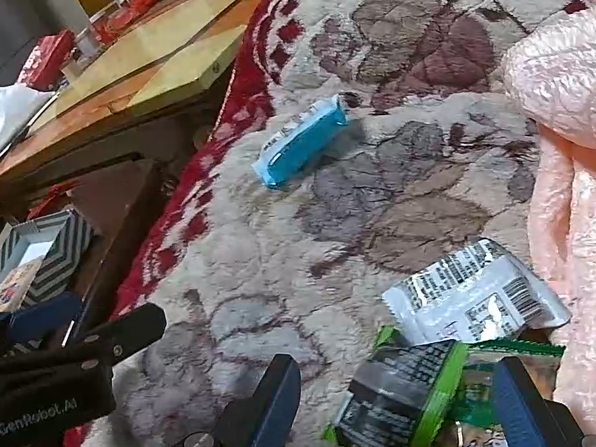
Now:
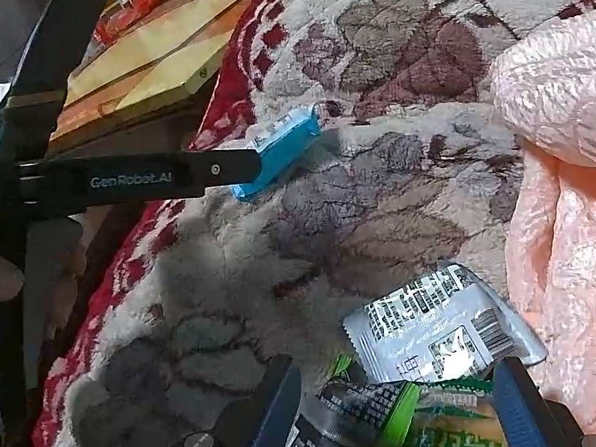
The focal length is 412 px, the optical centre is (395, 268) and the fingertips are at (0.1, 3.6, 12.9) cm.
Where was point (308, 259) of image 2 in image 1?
[342, 240]
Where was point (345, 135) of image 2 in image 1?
[369, 125]
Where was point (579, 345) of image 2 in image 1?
out of view
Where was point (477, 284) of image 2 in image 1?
[505, 255]
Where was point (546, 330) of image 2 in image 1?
[569, 294]
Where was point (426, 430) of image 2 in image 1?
[471, 385]
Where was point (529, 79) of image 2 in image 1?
[543, 71]
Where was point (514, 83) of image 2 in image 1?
[529, 75]
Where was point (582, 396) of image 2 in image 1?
out of view
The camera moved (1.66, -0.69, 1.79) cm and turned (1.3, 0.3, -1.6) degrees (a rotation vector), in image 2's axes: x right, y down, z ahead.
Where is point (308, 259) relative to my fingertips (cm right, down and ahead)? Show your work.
In image 1: (342, 240)
Lens distortion: small
Without the rotation = (342, 240) rotated by (-1.3, -0.3, 1.6) degrees = (341, 248)
Shift in x = 341 − 308 = 33 px
Pixels from centre = 341 − 395 = -54 px
Depth = (focal length × move right − pixels from centre × move ahead) / shift = (412 × 1.66 − (-54) × 1.79) / 33 = (683.92 − (-96.66)) / 33 = 780.58 / 33 = 23.7 cm
Right of the camera = (x − centre x) × depth / focal length = (308 − 395) × 23.7 / 412 = -5.0 cm
Down from the camera = (y − centre y) × depth / focal length = (259 − 268) × 23.7 / 412 = -0.5 cm
From the fingertips = (right, down, depth) − fingertips = (-5.0, -0.5, 23.7) − (0.1, 3.6, 12.9) = (-5.1, -4.1, 10.8) cm
If I closed now, would that point be between the fingertips? no
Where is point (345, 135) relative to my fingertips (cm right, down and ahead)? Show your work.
In image 1: (369, 125)
Lens distortion: small
Without the rotation = (369, 125) rotated by (-1.3, -0.3, 1.6) degrees = (371, 135)
Shift in x = 371 − 345 = 26 px
Pixels from centre = 371 − 395 = -24 px
Depth = (focal length × move right − pixels from centre × move ahead) / shift = (412 × 1.66 − (-24) × 1.79) / 26 = (683.92 − (-42.96)) / 26 = 726.88 / 26 = 28.0 cm
Right of the camera ≈ -3.5 cm
Down from the camera ≈ -9.5 cm
From the fingertips = (right, down, depth) − fingertips = (-3.5, -9.5, 28.0) − (0.1, 3.6, 12.9) = (-3.6, -13.1, 15.1) cm
If I closed now, would that point be between the fingertips? no
